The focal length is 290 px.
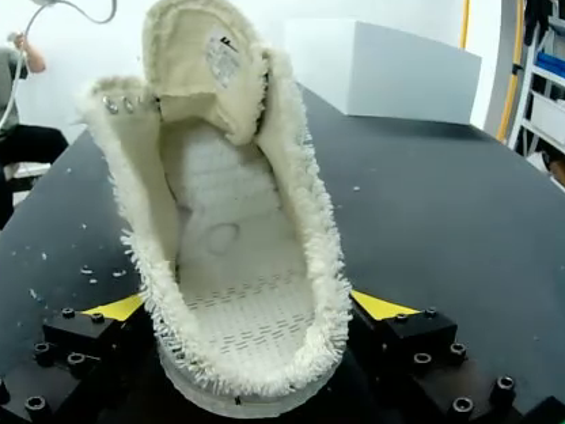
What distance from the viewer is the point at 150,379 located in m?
0.09

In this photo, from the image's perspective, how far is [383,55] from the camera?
0.35 meters

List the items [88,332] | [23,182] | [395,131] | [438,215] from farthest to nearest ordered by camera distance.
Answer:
[23,182], [395,131], [438,215], [88,332]

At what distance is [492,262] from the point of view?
0.537 feet

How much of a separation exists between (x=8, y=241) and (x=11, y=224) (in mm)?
22

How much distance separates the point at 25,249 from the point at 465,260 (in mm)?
296

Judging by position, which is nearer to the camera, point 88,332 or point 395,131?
point 88,332

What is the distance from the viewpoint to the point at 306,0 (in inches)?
48.13

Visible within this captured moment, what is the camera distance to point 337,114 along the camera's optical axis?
1.303 ft

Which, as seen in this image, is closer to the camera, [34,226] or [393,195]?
[34,226]

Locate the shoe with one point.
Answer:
[231,242]

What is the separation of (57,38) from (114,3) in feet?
1.29

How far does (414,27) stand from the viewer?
1355mm

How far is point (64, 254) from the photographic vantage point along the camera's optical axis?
138mm

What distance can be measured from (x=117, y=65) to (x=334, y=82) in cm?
136.8

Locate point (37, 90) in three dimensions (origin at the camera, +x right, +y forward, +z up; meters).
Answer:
(-1.431, 1.120, 0.707)

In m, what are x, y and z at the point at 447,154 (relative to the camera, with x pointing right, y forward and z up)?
(0.212, 0.319, 0.070)

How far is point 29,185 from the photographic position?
1330 mm
